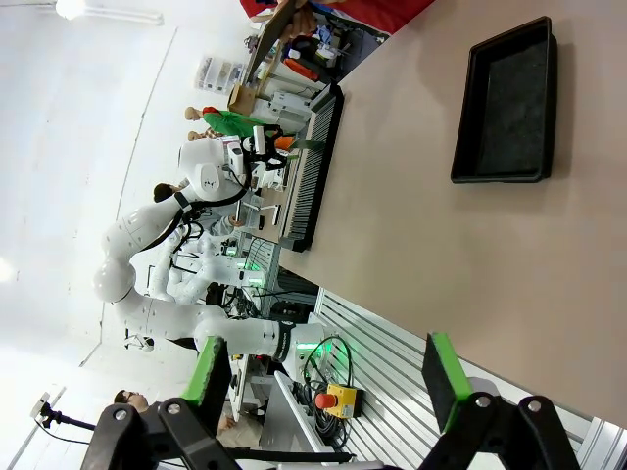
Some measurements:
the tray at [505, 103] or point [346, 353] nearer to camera the tray at [505, 103]
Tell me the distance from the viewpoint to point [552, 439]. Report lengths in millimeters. 69 millimeters
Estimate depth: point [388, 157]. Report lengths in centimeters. 62.4 centimeters
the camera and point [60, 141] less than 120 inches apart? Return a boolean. false
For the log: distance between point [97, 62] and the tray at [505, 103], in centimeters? 582.9 centimeters
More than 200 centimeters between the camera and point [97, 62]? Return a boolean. true
